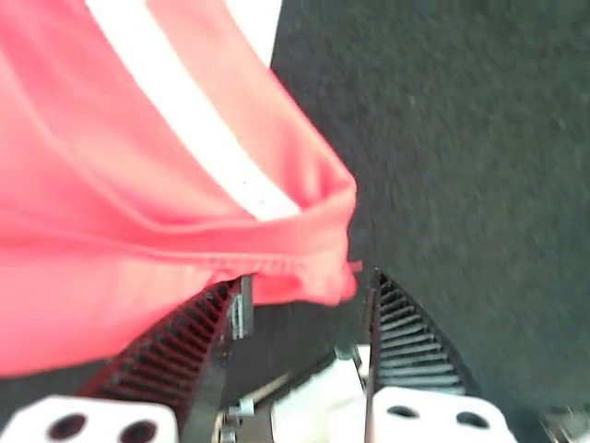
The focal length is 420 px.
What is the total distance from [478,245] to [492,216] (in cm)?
1.3

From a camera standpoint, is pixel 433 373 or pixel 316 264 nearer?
pixel 433 373

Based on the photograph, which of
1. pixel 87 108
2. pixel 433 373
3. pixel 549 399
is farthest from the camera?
pixel 549 399

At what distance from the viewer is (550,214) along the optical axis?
0.159m

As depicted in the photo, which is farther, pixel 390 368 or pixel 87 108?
pixel 87 108

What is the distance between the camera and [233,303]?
119 mm

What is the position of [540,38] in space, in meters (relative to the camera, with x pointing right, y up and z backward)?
(0.076, 0.053, -0.125)

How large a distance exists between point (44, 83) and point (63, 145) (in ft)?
0.058

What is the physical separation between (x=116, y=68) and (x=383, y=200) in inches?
3.78

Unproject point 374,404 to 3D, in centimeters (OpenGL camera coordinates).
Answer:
(1.6, -3.4, -7.6)

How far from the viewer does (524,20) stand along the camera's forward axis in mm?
122

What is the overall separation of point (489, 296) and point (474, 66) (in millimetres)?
99

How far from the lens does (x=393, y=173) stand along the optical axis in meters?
0.146

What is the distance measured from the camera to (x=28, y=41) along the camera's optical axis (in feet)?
0.371

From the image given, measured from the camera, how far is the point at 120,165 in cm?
13.0

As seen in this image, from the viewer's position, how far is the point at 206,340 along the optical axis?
0.099m

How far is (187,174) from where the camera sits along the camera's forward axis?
0.134 m
